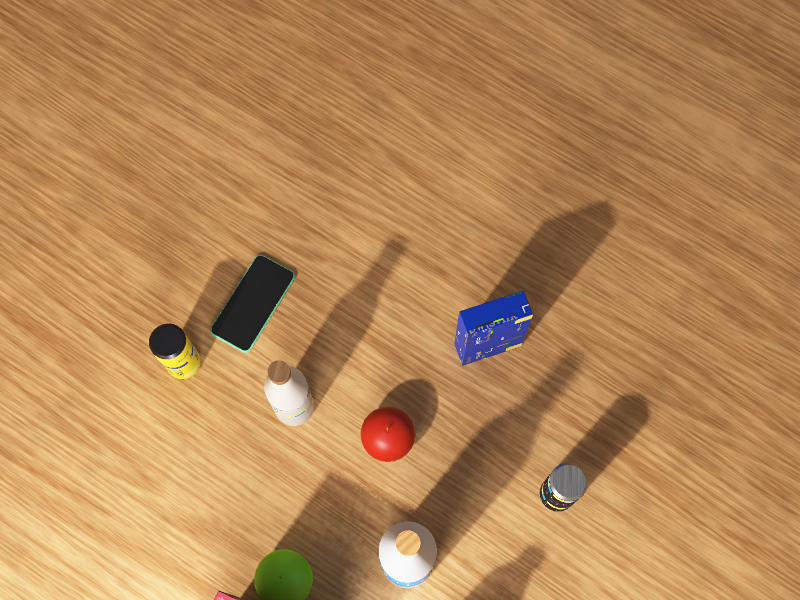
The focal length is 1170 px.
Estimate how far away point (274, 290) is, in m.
1.82
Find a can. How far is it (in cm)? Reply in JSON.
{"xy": [563, 487], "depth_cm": 160.0}
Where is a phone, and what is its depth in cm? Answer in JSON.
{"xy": [252, 303], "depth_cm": 181.0}
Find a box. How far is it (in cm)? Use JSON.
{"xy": [492, 327], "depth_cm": 161.9}
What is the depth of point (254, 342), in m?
1.79
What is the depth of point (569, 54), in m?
1.94
